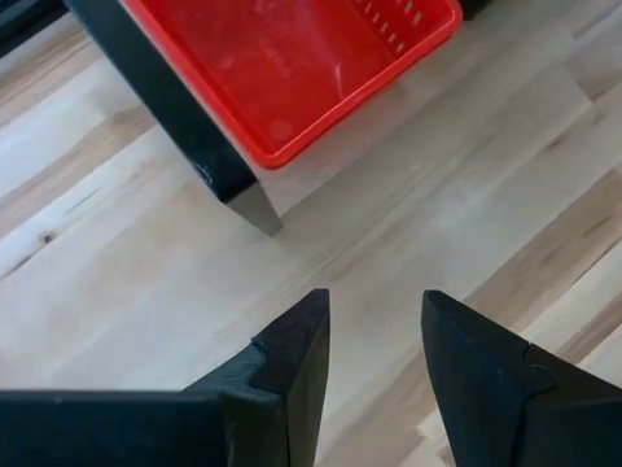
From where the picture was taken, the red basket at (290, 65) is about 241 millimetres away.
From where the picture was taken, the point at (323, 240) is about 288 millimetres away.
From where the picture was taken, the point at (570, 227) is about 289 millimetres away.
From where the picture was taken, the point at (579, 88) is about 297 millimetres away.
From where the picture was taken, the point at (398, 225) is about 289 millimetres away.
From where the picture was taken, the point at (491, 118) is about 295 millimetres away.
